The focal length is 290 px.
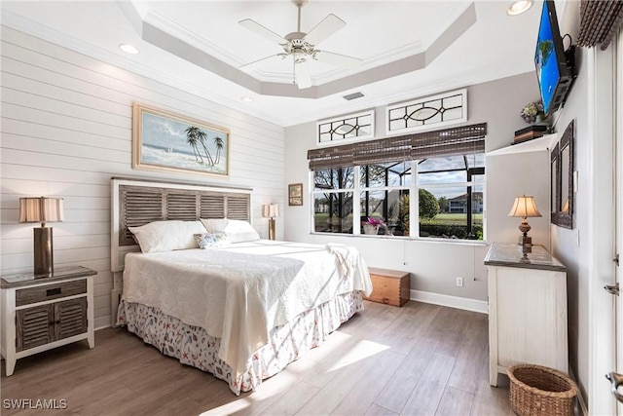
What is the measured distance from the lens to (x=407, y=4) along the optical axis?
2697 millimetres

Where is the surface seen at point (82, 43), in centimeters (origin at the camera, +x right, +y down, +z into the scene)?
(-234, -168, 299)

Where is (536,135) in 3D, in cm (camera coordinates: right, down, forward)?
(230, -73, 298)

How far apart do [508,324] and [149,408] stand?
8.16 feet

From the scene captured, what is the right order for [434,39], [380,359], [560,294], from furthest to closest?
1. [434,39]
2. [380,359]
3. [560,294]

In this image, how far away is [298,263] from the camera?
2.63m

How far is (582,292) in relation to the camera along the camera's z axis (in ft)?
5.94

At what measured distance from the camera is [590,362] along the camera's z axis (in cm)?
155

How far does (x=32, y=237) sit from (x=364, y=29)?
3824mm

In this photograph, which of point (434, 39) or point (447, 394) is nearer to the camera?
point (447, 394)

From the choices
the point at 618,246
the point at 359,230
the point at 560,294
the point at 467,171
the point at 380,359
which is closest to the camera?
the point at 618,246

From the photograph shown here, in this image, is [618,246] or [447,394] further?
[447,394]

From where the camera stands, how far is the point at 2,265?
2.56 metres

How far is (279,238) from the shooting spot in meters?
5.60

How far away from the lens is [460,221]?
396cm

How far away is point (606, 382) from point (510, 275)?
0.73m

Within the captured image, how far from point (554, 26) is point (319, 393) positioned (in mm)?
2810

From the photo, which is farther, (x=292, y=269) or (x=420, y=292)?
(x=420, y=292)

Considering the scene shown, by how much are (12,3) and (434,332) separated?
492cm

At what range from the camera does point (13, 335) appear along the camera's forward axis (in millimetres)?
2273

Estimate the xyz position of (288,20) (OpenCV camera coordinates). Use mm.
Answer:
(-233, -1904, 2984)

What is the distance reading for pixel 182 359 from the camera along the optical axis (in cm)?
242

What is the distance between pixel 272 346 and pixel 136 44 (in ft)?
10.6
